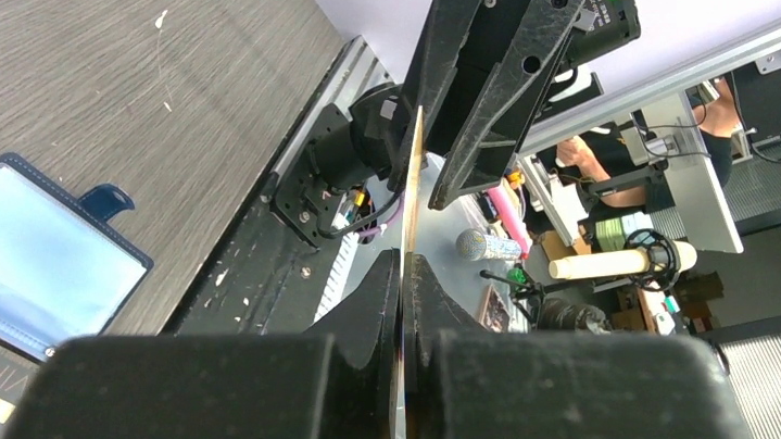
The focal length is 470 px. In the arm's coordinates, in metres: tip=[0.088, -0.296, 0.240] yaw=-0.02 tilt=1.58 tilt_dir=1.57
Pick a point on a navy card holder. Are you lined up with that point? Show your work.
Navy card holder: at (47, 271)
Spot straight below the gripper: (57, 401)
Error right in the picture ~ -0.038 m
Error up in the picture ~ 0.056 m
Picture right, in the arm's axes = (cos(yaw), sin(yaw)) = (cos(-0.02), sin(-0.02)) = (1.000, -0.020)
Picture up, in the arm's axes = (-sin(yaw), cos(yaw)) = (0.020, 1.000)
Move = error right * picture right + error up * picture up = -0.038 * (1.000, -0.020) + 0.056 * (0.020, 1.000) = (-0.037, 0.057) m
Goal = tip + move = (0.088, -0.296) + (-0.037, 0.057) = (0.051, -0.239) m
Distance to move = sqrt((-0.037)**2 + 0.057**2) = 0.068 m
Lined up (within 0.02 m)? 0.068 >= 0.02, so no
